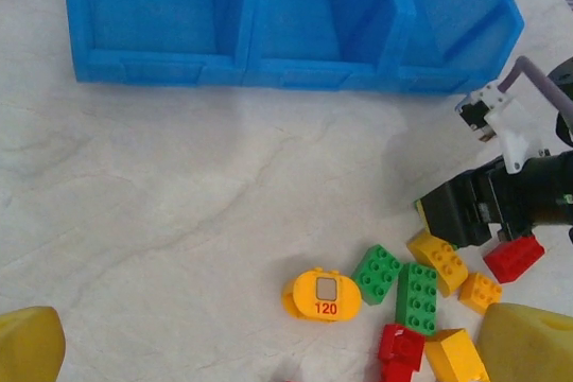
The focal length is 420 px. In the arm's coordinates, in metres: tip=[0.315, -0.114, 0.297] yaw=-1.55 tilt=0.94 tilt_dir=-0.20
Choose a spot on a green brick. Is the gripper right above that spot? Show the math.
Green brick: pixel (377, 270)
Going straight down, the gripper lands at: (168, 359)
Gap right in the image ≈ 0.183 m
Gap up in the image ≈ 0.076 m
Image right, in the arm's axes = (cos(yaw), sin(yaw)) = (cos(-1.55), sin(-1.55)) = (0.021, -1.000)
Image up, in the arm's axes = (-sin(yaw), cos(yaw)) = (1.000, 0.021)
Move = gap right × image right + gap up × image up = 0.183 × (0.021, -1.000) + 0.076 × (1.000, 0.021) = (0.080, -0.181) m
Goal = tip + move = (0.315, -0.114) + (0.080, -0.181) = (0.395, -0.295) m
Distance to move = √(0.080² + (-0.181)²) = 0.198 m
Lined up (within 0.02 m)? 0.198 ≥ 0.02, so no
